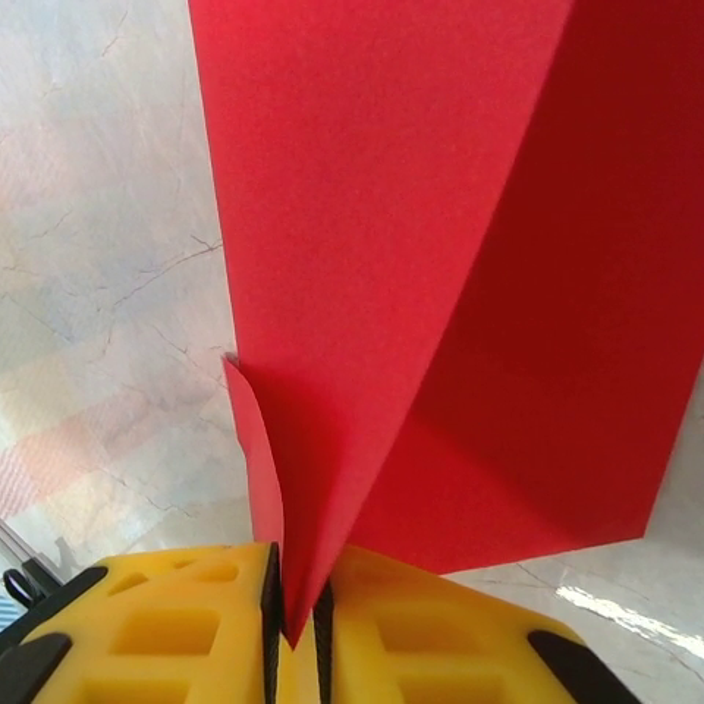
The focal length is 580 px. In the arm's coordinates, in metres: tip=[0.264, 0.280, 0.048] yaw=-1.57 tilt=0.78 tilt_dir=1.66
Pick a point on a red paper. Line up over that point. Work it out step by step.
Red paper: at (411, 250)
Spot straight below the gripper: (397, 484)
Error right in the image ≈ -0.005 m, ignoring height (the point only appears right of the landing spot because of the viewpoint)
Error up in the image ≈ 0.044 m
Image right, in the arm's axes = (cos(yaw), sin(yaw)) = (cos(-1.57), sin(-1.57)) = (0.001, -1.000)
Image up, in the arm's axes = (-sin(yaw), cos(yaw)) = (1.000, 0.001)
Move = error right × image right + error up × image up = -0.005 × (0.001, -1.000) + 0.044 × (1.000, 0.001) = (0.044, 0.005) m
Goal = tip + move = (0.264, 0.280) + (0.044, 0.005) = (0.308, 0.285) m
Distance to move = √(0.044² + 0.005²) = 0.044 m
Lined up already (within 0.02 m)? 0.044 ≥ 0.02, so no
